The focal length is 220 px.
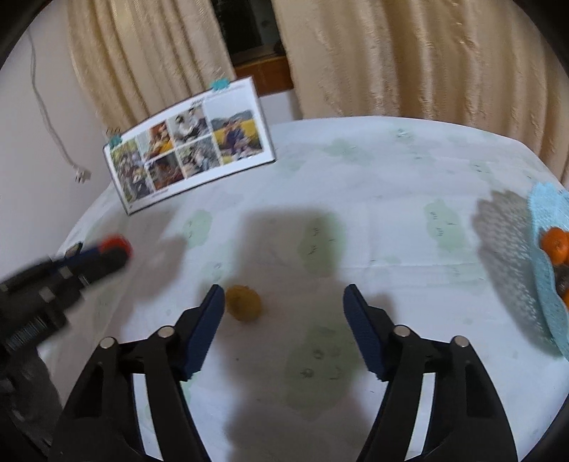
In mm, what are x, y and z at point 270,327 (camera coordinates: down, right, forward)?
(68, -9, 148)

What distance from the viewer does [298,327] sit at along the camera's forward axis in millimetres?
144

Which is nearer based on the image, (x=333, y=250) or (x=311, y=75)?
(x=333, y=250)

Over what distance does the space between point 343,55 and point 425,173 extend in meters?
0.413

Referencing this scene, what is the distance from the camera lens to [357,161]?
0.273m

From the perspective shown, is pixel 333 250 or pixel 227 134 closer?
pixel 333 250

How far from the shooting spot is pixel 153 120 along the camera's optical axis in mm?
273

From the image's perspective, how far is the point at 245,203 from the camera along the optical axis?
26.4 cm

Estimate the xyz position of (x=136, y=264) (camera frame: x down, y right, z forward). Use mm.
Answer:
(40, -188, 234)

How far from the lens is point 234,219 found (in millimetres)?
246

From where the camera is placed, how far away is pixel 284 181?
0.277 metres

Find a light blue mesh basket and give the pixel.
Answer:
(549, 284)

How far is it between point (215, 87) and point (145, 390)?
0.379 metres

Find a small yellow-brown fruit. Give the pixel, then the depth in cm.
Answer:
[244,303], 14.4 cm

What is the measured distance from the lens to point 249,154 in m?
0.317

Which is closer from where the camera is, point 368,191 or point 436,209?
point 436,209

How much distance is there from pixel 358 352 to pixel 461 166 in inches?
11.32

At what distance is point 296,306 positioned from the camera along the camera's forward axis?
15.6 cm

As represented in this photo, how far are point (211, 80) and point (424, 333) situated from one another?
2.197 ft
